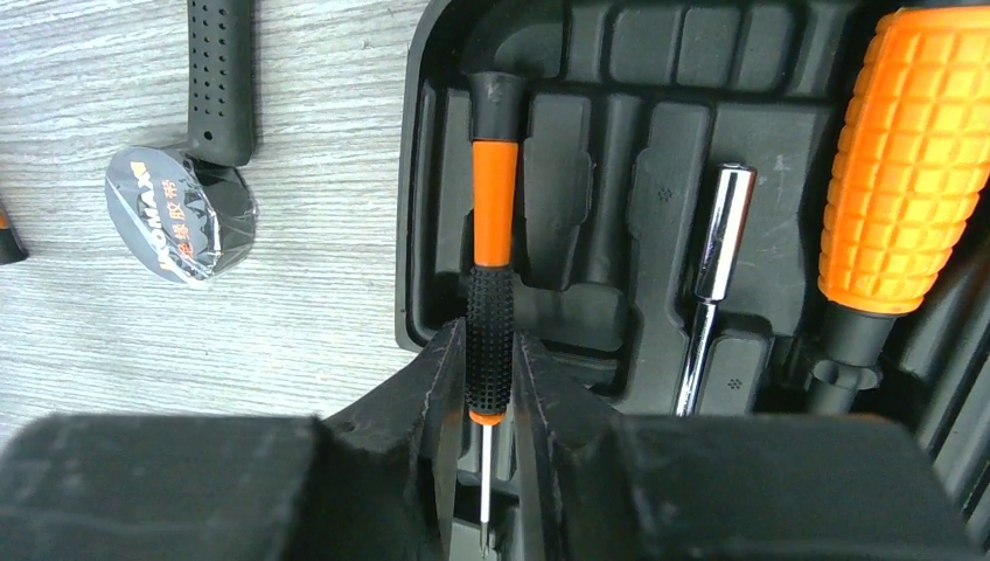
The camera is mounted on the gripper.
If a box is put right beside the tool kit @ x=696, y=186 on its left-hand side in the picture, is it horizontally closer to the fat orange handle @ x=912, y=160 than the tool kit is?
no
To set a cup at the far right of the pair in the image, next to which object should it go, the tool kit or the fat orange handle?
the fat orange handle
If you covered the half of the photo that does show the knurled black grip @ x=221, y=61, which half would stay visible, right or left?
right
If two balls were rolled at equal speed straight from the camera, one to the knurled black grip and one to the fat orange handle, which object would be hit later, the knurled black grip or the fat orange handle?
the knurled black grip
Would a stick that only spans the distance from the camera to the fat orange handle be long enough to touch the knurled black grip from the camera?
no
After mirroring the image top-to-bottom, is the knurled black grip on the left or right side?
left
